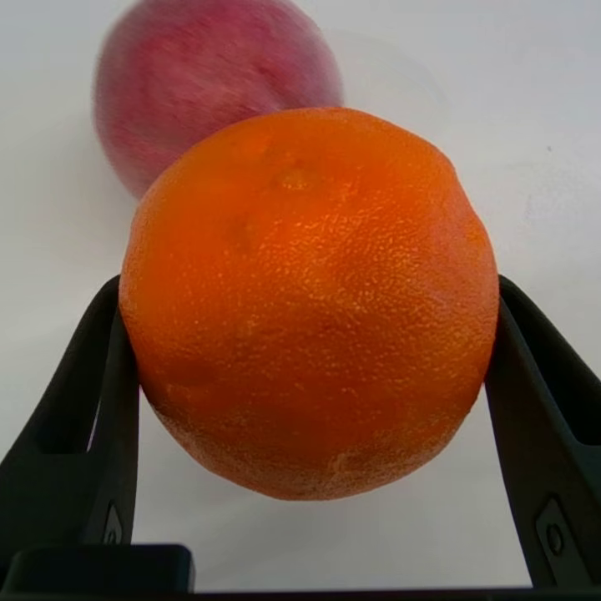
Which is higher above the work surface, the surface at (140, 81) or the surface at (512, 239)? The surface at (140, 81).
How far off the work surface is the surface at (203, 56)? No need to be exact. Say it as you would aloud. Seven centimetres.
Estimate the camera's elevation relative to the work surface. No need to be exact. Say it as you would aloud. Nineteen centimetres.
